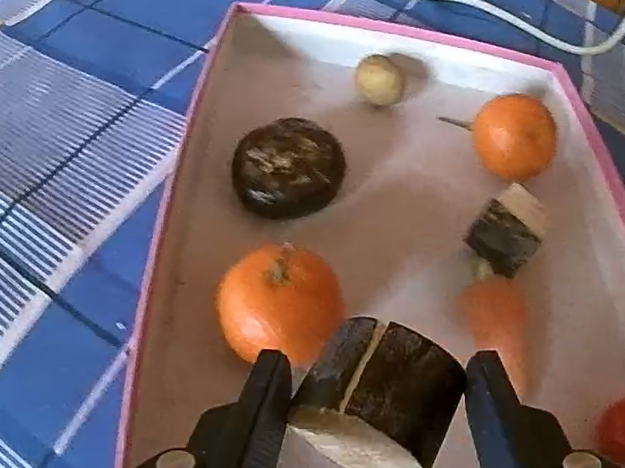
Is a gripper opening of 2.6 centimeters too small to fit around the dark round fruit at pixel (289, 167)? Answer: Yes
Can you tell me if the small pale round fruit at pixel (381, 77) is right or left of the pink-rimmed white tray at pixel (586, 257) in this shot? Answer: Left
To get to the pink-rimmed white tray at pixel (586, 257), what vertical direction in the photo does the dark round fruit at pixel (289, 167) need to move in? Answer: Down
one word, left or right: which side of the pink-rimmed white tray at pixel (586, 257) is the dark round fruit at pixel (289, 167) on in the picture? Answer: Left
